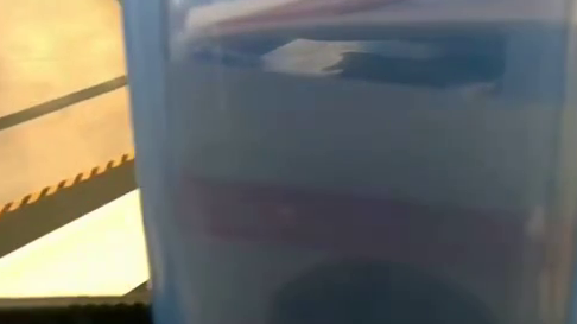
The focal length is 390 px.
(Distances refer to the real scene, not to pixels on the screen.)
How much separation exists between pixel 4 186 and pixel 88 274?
4.758 feet

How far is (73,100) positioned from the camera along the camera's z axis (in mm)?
1831

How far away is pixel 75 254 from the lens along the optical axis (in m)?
0.362

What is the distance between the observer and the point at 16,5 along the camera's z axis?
2.144 meters

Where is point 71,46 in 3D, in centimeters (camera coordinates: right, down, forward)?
(-114.2, -60.7, 203.4)

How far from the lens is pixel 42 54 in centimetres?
195.2

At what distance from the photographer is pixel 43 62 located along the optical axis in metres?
1.920

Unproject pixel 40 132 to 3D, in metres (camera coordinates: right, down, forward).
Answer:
(-1.074, -0.129, 1.684)

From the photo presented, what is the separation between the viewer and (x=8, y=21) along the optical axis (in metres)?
2.048

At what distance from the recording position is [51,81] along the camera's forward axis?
1856 mm

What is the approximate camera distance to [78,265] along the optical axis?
356mm

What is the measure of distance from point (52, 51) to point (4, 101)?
15.47 inches

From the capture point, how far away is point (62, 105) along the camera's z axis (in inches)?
70.94

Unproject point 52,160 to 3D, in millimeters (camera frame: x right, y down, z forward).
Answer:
(-975, -5, 1608)
